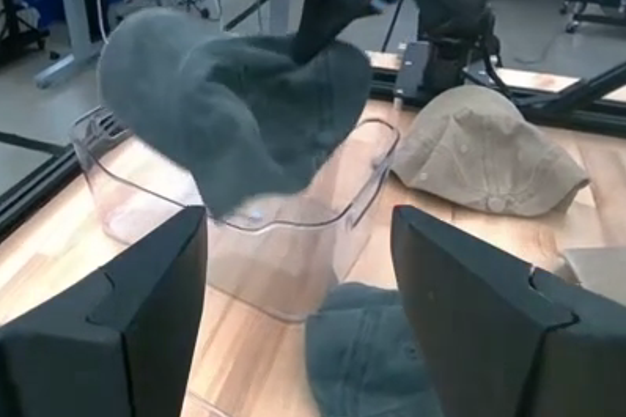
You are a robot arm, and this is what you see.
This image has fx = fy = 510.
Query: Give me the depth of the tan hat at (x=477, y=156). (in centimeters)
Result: I'd estimate 54.2 centimeters.
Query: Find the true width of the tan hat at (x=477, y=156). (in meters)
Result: Somewhere near 0.183 meters.
